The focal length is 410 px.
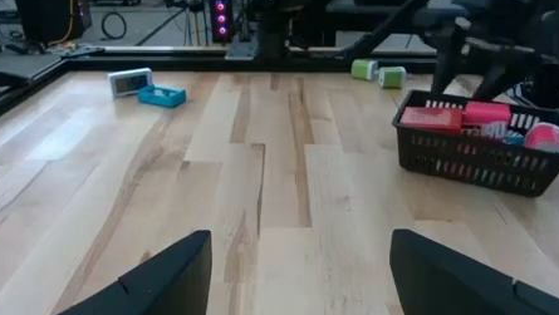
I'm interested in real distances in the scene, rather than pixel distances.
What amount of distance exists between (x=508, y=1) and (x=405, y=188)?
217 mm

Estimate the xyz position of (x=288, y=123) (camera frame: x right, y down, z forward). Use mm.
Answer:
(10, -41, 506)

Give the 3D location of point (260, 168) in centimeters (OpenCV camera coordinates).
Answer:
(-1.9, 1.2, 40.6)

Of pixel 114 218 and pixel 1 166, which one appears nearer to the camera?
pixel 114 218

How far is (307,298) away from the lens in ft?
0.846

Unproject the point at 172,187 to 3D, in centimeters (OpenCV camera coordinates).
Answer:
(-9.8, 2.8, 37.1)

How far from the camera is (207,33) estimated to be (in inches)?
47.16

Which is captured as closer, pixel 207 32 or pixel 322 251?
pixel 322 251

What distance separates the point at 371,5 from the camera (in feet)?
3.201

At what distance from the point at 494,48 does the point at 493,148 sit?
0.460 ft

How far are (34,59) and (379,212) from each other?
145.23 inches

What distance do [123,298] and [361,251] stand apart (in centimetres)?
25.5

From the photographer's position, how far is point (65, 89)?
23.64 inches

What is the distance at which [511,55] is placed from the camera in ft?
1.402

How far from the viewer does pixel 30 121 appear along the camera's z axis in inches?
19.72

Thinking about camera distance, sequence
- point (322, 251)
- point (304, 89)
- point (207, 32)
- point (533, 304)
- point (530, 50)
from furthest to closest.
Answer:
1. point (207, 32)
2. point (304, 89)
3. point (530, 50)
4. point (322, 251)
5. point (533, 304)

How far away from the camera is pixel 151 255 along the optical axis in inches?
11.40

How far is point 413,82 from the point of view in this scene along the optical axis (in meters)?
0.662

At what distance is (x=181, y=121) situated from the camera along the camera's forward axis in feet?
1.659

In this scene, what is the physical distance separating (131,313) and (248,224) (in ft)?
0.880

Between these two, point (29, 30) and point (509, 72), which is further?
point (29, 30)

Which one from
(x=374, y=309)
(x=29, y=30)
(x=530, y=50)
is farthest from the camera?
(x=29, y=30)

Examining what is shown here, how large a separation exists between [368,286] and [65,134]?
1.259ft
